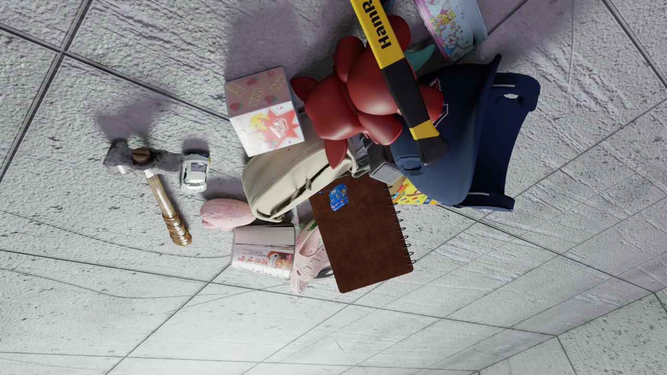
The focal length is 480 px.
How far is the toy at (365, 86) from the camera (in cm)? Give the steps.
Opposite edges: (291, 87), (410, 30)
Actual size ≈ 18.8 cm
Size in pixels = √((410 − 291)² + (87 − 30)²) = 132 px
Distance from the camera = focal length × actual size ÷ size in pixels = 480 × 18.8 ÷ 132 = 68.4 cm
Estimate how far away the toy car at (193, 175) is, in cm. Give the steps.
Opposite edges: (195, 152), (195, 193)
Actual size ≈ 7.2 cm
Size in pixels = 193 − 152 = 41 px
Distance from the camera = focal length × actual size ÷ size in pixels = 480 × 7.2 ÷ 41 = 84.3 cm
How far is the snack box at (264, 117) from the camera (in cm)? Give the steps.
Opposite edges: (251, 74), (273, 150)
Actual size ≈ 12.0 cm
Size in pixels = √((273 − 251)² + (150 − 74)²) = 79 px
Distance from the camera = focal length × actual size ÷ size in pixels = 480 × 12.0 ÷ 79 = 72.9 cm
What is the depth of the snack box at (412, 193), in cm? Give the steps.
Opposite edges: (392, 201), (438, 202)
Actual size ≈ 9.8 cm
Size in pixels = √((438 − 392)² + (202 − 201)²) = 46 px
Distance from the camera = focal length × actual size ÷ size in pixels = 480 × 9.8 ÷ 46 = 102.3 cm
